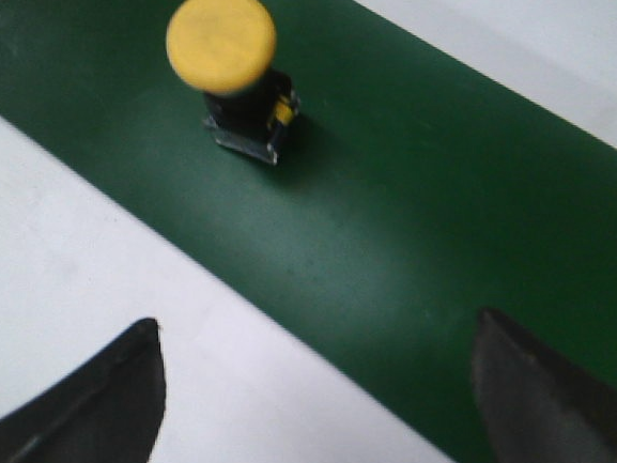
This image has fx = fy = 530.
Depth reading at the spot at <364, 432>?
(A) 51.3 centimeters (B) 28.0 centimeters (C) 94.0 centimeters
(B)
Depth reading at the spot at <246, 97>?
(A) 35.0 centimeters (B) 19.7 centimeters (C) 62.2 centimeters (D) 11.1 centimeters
(B)
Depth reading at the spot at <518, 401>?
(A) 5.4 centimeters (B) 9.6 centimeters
(B)
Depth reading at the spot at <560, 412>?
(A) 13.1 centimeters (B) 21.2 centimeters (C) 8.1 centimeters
(C)
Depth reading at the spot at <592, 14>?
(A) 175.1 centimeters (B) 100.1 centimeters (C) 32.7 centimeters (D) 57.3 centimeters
(C)
